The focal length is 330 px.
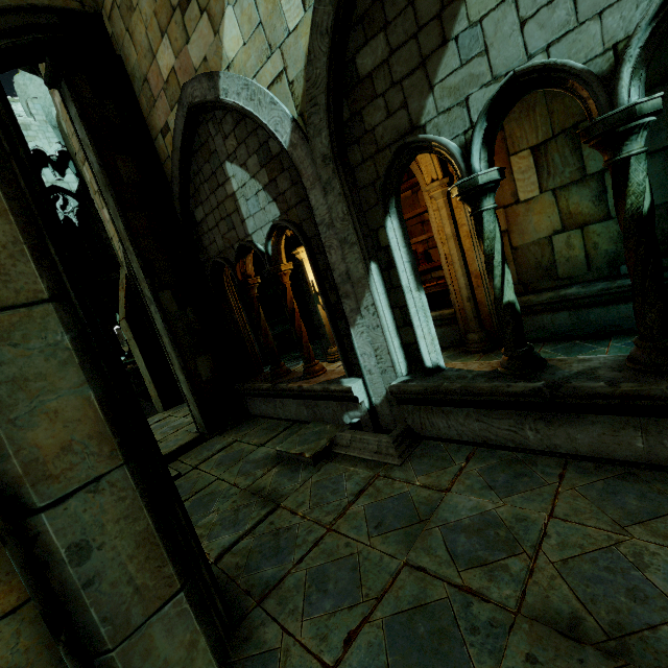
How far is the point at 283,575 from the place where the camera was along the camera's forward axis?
2729mm

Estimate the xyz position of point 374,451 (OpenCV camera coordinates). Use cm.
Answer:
(48, 139, 396)

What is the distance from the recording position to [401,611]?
2178 millimetres

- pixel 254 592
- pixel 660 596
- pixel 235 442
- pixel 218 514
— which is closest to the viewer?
pixel 660 596

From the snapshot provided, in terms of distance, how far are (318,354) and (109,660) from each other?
9409 millimetres

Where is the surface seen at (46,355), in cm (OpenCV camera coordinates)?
(-147, 11, 170)

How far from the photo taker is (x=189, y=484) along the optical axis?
4859mm

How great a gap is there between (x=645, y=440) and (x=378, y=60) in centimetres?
398

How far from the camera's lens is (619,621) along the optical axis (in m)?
1.75

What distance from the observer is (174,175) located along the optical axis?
19.8 ft

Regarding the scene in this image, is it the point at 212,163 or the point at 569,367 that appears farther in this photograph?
the point at 212,163

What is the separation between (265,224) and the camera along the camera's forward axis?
5.02m

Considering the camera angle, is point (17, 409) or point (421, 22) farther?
point (421, 22)

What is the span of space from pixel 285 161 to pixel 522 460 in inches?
172

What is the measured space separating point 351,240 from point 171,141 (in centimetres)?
429

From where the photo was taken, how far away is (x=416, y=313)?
3.72 meters

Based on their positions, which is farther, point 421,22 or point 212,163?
point 212,163

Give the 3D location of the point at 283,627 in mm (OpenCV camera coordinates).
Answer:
(-350, 2033, 2311)

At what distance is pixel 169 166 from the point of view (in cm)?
620

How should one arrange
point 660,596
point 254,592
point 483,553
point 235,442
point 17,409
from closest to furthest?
point 17,409
point 660,596
point 483,553
point 254,592
point 235,442

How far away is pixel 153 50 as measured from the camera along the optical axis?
5352 mm

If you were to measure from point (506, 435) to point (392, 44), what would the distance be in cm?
382

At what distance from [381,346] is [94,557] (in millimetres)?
3175
